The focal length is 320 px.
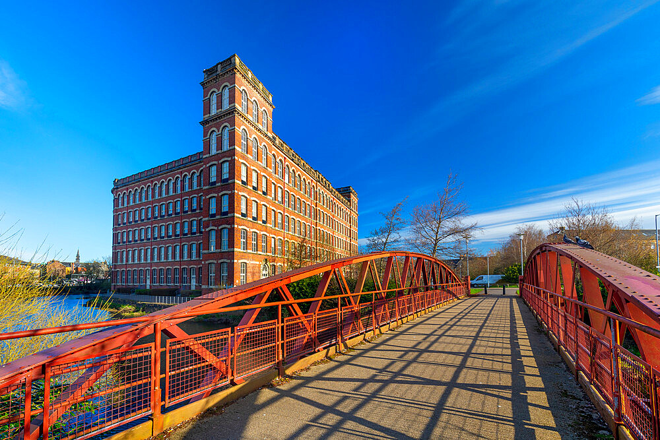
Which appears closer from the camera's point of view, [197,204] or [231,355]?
[231,355]

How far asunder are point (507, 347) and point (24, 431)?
385 inches

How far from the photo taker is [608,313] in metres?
4.32

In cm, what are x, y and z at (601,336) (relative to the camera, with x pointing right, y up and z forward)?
(373, -160, 434)

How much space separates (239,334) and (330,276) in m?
3.82

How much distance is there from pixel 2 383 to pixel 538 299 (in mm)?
15610

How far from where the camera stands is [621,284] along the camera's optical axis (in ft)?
14.5

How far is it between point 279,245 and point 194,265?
407 inches

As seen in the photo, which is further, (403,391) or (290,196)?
(290,196)

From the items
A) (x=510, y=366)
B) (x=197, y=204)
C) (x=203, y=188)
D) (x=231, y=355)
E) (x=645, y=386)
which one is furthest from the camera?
(x=197, y=204)

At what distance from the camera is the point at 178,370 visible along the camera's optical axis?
4246mm

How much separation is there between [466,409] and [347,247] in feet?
199

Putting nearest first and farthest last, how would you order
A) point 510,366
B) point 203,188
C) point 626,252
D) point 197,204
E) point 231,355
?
1. point 231,355
2. point 510,366
3. point 626,252
4. point 203,188
5. point 197,204

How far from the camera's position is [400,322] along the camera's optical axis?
12664 mm

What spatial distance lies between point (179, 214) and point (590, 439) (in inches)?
1653

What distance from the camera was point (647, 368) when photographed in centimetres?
311

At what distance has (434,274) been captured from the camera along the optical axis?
20953 millimetres

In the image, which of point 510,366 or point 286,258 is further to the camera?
point 286,258

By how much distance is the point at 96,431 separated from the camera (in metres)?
3.47

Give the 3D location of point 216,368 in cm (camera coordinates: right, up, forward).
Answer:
(-182, -237, 504)

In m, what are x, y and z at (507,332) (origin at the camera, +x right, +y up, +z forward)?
(6.17, -3.92, 10.96)

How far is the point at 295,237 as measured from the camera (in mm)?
39344

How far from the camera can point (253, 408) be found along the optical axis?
4773 millimetres
